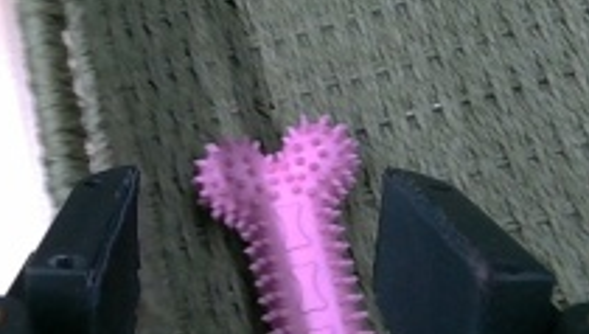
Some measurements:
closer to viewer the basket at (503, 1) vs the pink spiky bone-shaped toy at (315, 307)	The pink spiky bone-shaped toy.
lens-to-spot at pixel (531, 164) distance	24.4 centimeters.
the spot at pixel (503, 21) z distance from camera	26.1 centimeters.
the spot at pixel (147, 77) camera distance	25.1 centimeters.
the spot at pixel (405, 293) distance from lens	9.4 centimeters.
